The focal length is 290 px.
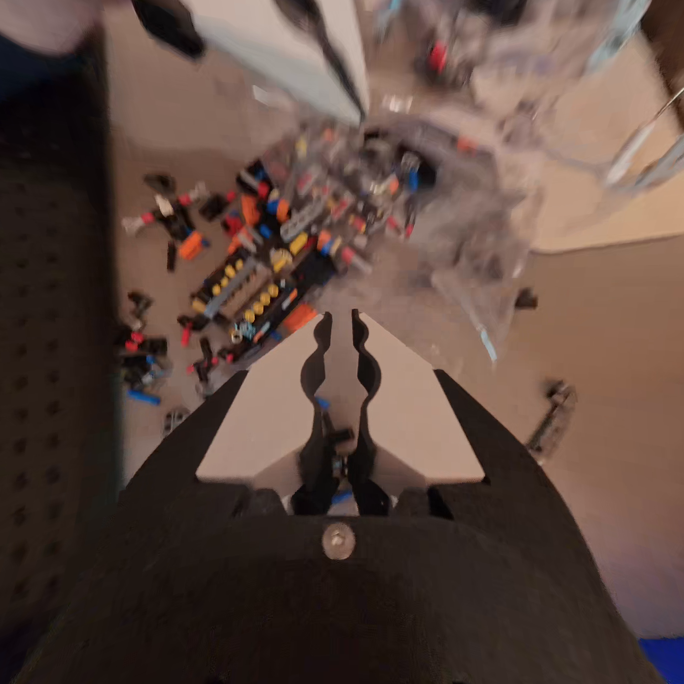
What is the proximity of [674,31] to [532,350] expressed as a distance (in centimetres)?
36.1

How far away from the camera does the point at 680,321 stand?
0.23 meters

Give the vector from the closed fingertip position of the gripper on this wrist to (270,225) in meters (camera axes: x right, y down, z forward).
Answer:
(-0.056, -0.076, 0.071)

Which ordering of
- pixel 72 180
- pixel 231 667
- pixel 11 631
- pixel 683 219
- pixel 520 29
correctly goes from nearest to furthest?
pixel 231 667 → pixel 11 631 → pixel 72 180 → pixel 683 219 → pixel 520 29

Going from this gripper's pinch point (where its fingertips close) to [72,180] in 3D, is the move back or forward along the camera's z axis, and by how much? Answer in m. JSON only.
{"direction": "forward", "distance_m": 0.069}

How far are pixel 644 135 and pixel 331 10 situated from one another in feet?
0.48

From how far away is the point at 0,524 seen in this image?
182mm

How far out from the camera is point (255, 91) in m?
0.26

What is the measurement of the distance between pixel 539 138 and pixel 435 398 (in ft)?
0.98

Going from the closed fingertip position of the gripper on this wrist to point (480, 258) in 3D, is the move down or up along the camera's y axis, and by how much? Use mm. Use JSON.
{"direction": "up", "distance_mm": 55}

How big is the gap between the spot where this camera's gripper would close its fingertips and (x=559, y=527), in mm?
117

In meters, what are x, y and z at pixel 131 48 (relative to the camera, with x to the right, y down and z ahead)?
(-0.196, -0.273, 0.268)

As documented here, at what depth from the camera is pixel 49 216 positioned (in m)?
0.21

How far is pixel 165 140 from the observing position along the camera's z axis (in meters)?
0.25

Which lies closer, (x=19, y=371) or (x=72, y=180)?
(x=19, y=371)

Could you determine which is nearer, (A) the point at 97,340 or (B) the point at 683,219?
(A) the point at 97,340

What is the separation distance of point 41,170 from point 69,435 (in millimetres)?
203

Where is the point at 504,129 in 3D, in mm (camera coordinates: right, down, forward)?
(145, -190, 256)

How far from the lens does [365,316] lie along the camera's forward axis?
0.12 meters

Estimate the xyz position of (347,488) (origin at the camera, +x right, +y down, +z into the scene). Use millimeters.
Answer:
(4, 105, 206)

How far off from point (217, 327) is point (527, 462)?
216 mm

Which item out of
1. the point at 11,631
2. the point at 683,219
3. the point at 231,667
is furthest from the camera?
the point at 683,219

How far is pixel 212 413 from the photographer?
7.8cm

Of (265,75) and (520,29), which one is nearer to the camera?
(265,75)

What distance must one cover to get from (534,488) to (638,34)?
1.537 feet

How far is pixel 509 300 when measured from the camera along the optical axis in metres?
0.23

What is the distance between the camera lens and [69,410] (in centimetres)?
19.2
